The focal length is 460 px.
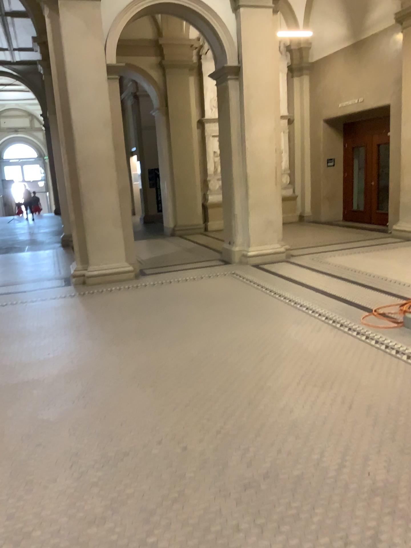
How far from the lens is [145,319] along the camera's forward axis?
498 cm

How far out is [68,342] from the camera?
14.4 ft

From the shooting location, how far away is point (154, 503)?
7.11 feet

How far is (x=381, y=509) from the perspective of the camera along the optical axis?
2059 mm

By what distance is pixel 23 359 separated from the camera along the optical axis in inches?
158

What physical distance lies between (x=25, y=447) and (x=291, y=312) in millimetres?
3035

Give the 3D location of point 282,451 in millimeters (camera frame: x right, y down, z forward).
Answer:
(428, 1009, 2510)

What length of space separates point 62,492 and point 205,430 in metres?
0.88

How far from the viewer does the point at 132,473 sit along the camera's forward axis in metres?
2.40

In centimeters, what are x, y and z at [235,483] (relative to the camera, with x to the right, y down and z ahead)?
(15, 107, 227)

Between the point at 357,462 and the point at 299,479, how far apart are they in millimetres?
343

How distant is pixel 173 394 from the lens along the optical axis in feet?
10.7

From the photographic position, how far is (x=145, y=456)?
2.54 meters

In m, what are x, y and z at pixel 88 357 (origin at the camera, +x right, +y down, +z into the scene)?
(-1.02, 0.78, 3.99)

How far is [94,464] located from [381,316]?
10.5ft

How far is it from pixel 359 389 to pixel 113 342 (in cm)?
226

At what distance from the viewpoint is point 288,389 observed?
127 inches
